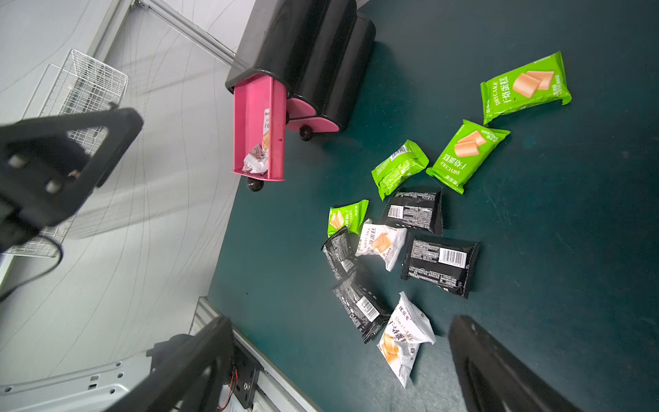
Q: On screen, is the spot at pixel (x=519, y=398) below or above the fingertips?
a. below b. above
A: a
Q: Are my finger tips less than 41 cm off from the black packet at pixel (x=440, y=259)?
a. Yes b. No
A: a
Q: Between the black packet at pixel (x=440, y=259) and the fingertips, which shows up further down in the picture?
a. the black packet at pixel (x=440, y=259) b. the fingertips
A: b
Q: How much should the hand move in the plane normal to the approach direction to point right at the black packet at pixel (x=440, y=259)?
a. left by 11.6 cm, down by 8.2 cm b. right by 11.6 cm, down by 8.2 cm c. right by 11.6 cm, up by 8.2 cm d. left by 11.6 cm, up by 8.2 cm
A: b
